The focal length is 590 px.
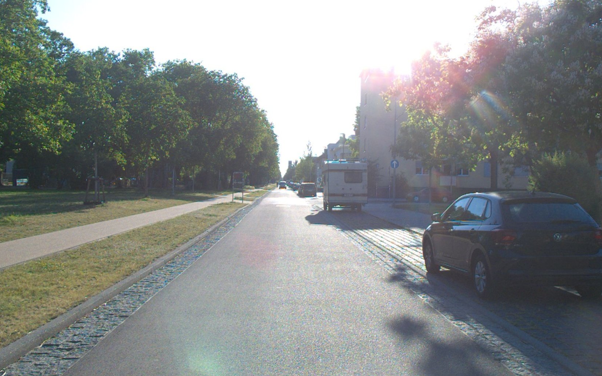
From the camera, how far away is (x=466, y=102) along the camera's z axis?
52.1ft

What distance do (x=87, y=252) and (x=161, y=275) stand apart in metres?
2.63

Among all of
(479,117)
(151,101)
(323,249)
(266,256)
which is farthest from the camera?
(151,101)

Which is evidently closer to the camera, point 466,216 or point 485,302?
point 485,302

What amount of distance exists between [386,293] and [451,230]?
1.93m

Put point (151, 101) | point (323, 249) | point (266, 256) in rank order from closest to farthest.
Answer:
1. point (266, 256)
2. point (323, 249)
3. point (151, 101)

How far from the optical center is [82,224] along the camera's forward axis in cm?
1844

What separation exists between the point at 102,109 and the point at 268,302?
2108 centimetres

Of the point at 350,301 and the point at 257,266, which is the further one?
the point at 257,266

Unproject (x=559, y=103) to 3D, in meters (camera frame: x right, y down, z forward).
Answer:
(6.65, -2.06, 15.20)

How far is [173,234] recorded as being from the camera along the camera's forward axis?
674 inches

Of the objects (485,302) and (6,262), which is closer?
(485,302)

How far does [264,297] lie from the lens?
309 inches

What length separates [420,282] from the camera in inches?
386

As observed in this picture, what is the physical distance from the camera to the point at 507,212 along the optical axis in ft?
26.7

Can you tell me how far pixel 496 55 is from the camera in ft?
47.2

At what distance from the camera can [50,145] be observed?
176 feet

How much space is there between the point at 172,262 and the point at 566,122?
12513mm

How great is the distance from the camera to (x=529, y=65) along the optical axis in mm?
13528

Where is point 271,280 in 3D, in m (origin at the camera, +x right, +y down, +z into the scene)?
(-0.48, 1.42, 9.58)

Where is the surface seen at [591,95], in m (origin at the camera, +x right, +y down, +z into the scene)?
(6.19, -1.88, 12.59)

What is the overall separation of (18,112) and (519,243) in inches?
1722

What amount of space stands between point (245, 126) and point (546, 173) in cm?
4391
